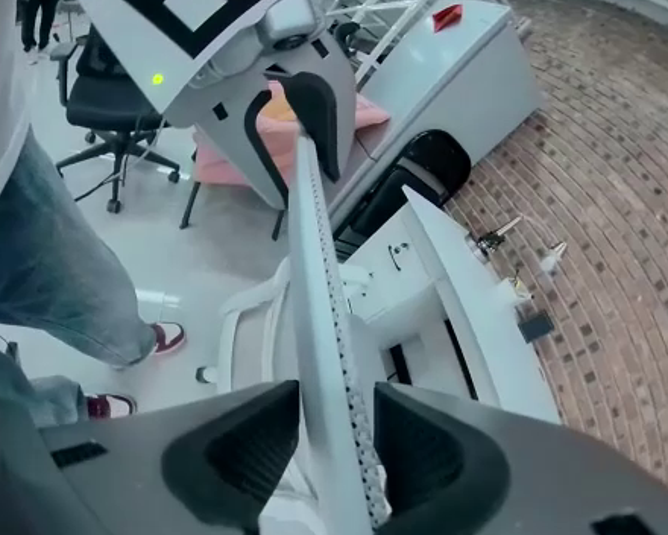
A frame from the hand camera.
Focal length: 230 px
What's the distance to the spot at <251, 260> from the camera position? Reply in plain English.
The spot at <251, 260> has a depth from the camera of 113.9 centimeters.
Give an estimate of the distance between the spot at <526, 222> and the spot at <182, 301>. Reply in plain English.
The 3D distance between the spot at <526, 222> and the spot at <182, 301> comes to 154.8 centimeters.
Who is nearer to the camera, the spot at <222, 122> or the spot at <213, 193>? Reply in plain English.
Checking the spot at <222, 122> against the spot at <213, 193>, the one with less depth is the spot at <222, 122>.
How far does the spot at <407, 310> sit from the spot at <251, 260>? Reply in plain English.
In the real scene, the spot at <251, 260> and the spot at <407, 310> are separated by 79.1 centimeters, point to point.
